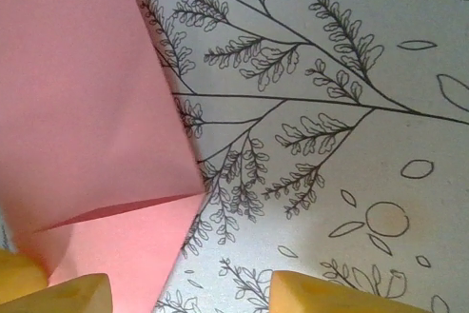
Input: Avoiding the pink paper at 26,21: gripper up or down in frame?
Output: Down.
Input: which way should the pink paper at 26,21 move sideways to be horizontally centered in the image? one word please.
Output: Right.
